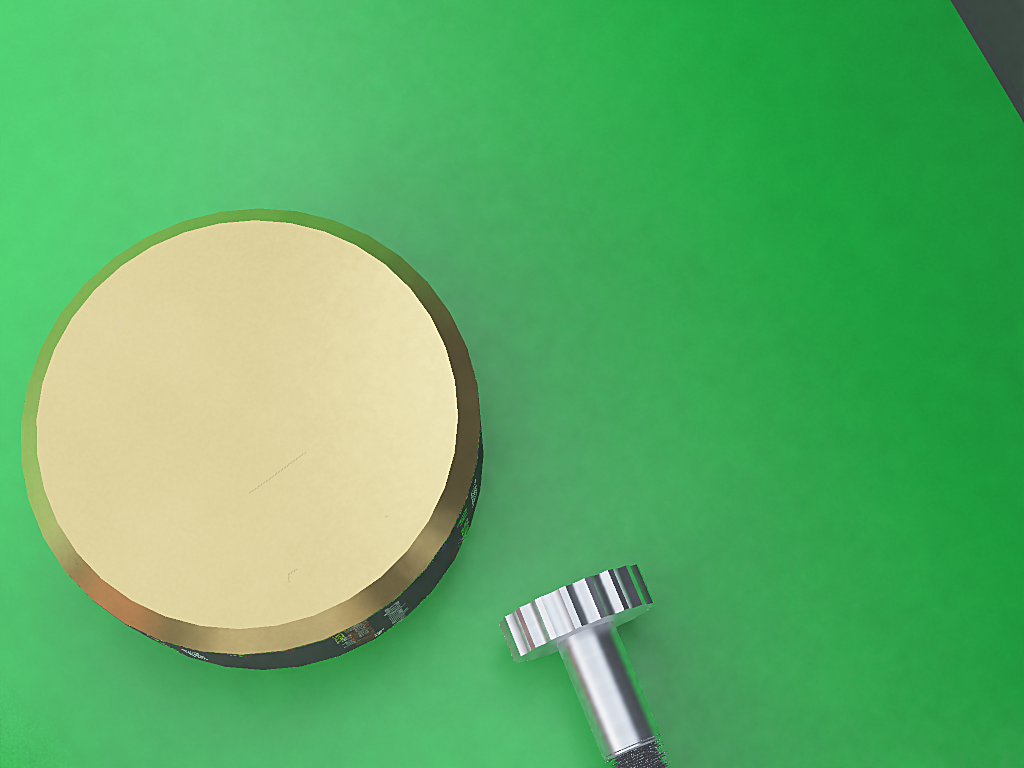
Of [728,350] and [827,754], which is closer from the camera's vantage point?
[827,754]

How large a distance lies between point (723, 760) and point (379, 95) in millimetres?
157

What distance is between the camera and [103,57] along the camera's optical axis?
0.361 m

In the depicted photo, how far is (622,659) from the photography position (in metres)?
0.307

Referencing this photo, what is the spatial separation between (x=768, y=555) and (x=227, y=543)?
4.25 inches

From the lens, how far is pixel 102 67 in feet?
1.182

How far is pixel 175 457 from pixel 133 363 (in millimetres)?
20

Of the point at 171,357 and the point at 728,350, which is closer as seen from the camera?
the point at 171,357

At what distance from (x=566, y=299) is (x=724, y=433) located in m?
0.043

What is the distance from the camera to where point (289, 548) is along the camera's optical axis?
0.296 metres

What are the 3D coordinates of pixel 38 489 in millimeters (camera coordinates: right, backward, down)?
(-86, -301, 19)

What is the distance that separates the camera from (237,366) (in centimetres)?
30.5

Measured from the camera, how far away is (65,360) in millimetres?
306

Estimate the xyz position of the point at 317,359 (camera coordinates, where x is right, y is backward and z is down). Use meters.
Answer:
(-0.036, -0.306, -0.005)

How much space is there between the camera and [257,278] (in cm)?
31.0

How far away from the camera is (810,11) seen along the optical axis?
36.3 cm

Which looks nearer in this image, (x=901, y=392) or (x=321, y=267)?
(x=321, y=267)
